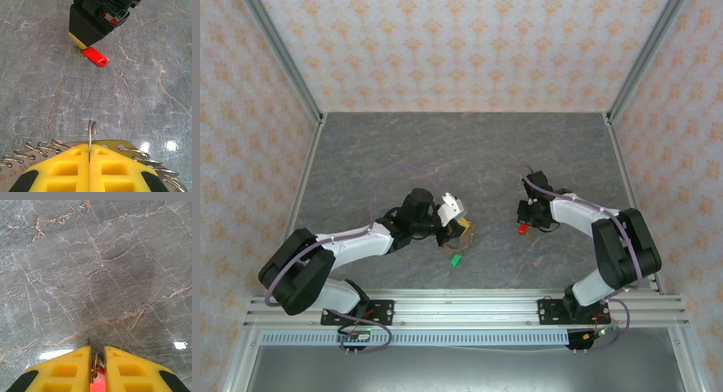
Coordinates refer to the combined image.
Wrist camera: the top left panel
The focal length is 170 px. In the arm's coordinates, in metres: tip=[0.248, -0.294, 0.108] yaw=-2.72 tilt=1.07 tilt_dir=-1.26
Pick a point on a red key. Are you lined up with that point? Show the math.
Red key: pixel (96, 57)
Going straight down, the gripper lands at: (72, 177)
Error right in the picture ≈ 0.027 m
Error up in the picture ≈ 0.170 m
Picture right, in the arm's axes = (cos(yaw), sin(yaw)) = (cos(-2.72), sin(-2.72)) = (-0.912, -0.409)
Picture up, in the arm's axes = (-sin(yaw), cos(yaw)) = (0.409, -0.912)
Move = error right * picture right + error up * picture up = 0.027 * (-0.912, -0.409) + 0.170 * (0.409, -0.912) = (0.045, -0.166) m
New position = tip + move = (0.248, -0.294) + (0.045, -0.166) = (0.293, -0.460) m
Length of the move = sqrt(0.045^2 + (-0.166)^2) = 0.172 m
Lined up (within 0.02 m)? 0.172 >= 0.02, so no
